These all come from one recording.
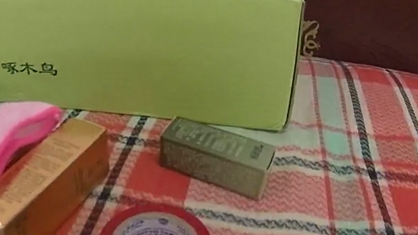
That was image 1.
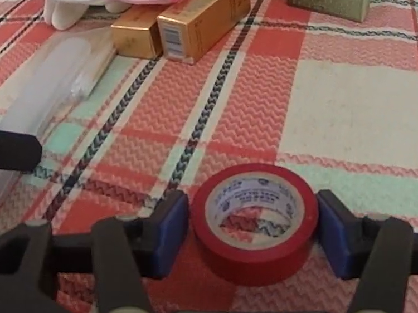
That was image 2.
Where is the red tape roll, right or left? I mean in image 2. Right.
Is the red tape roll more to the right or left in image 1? Left.
